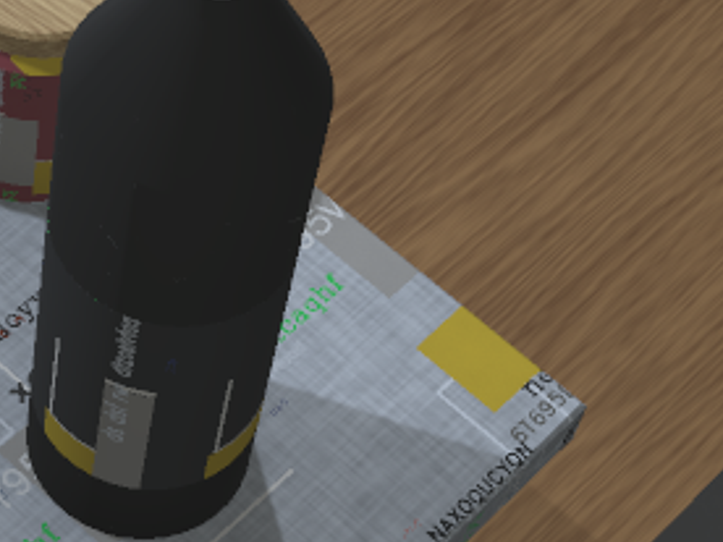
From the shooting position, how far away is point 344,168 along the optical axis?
228.7cm

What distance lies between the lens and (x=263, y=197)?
0.86m

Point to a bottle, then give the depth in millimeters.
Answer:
(174, 226), 865 millimeters

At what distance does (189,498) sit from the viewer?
1025mm

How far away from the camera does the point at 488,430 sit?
3.586 feet
